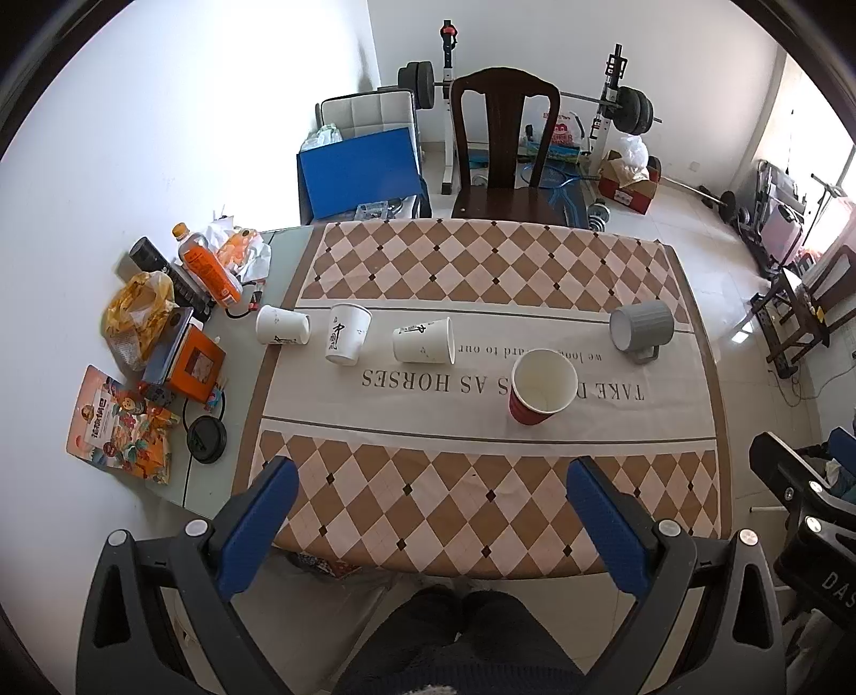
Query: Would moving the red paper cup near (x=542, y=389) a bit to the right, as the camera sees it, bring it sideways closer to the orange bottle near (x=194, y=252)? Answer in JSON.
Result: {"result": "no"}
Query: A tray lid slides in from the camera's right side. Which is hidden last: the small white cup near (x=429, y=341) or the orange bottle near (x=194, y=252)? Answer in JSON.
Result: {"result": "the orange bottle"}
Query: Tapping the white paper cup near (x=349, y=319) on its left side as the camera sees it: will that move the white paper cup near (x=349, y=319) away from the red paper cup near (x=542, y=389)? Answer in JSON.
Result: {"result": "no"}
